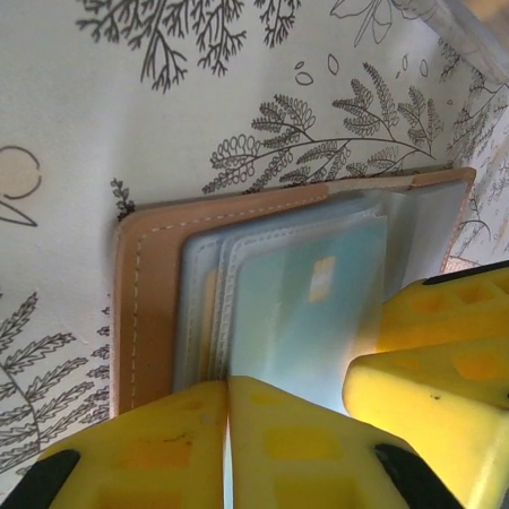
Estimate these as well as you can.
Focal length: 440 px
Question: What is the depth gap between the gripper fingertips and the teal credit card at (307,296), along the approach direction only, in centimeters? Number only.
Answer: 1.7

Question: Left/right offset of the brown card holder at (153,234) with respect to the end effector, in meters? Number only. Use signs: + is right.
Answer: -0.013

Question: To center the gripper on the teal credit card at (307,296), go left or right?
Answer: right

